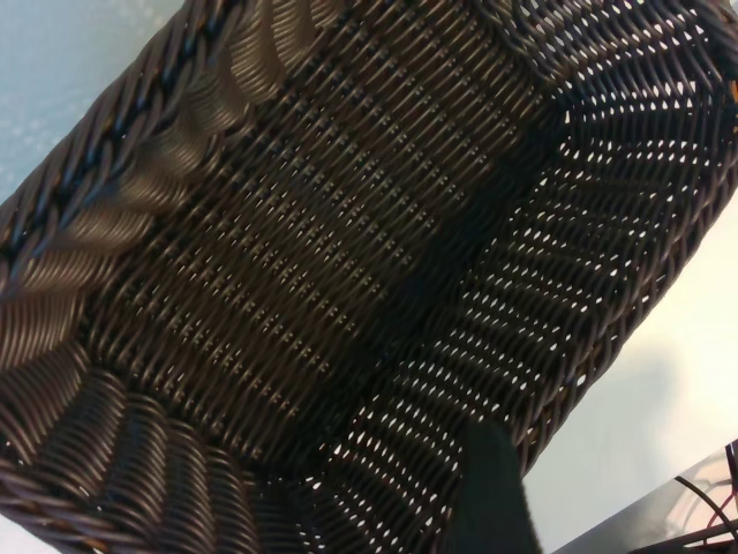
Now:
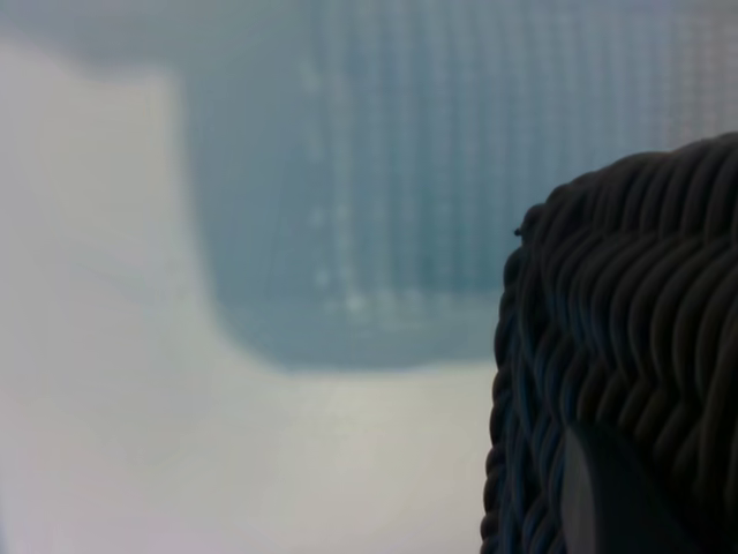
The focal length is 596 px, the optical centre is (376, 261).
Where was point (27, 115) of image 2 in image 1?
out of view
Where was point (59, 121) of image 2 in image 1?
out of view
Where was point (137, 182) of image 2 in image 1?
out of view
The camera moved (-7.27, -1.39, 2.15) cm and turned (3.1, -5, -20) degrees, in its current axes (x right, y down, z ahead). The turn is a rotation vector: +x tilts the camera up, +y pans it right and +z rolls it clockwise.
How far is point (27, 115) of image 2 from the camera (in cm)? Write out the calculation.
In image 1: out of view, so can't triangulate
Estimated depth ≈ 16.8 cm
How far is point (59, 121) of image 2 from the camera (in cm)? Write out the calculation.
In image 1: out of view, so can't triangulate
Estimated depth ≈ 17.0 cm
